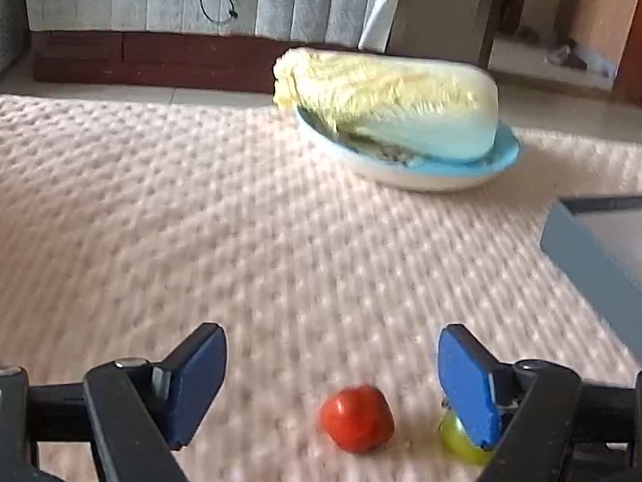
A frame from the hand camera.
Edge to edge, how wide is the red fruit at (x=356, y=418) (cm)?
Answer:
About 3.0 cm
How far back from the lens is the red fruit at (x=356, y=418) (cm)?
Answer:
About 23.1 cm
